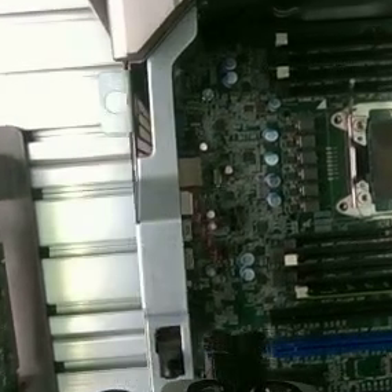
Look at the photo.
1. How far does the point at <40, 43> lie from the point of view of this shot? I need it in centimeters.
36.4
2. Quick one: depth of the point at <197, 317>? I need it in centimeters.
35.1
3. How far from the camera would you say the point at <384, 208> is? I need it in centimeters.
35.1
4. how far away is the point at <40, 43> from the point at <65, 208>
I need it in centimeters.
11.3
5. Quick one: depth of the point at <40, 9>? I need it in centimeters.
36.3
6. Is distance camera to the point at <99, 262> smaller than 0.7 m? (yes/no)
yes
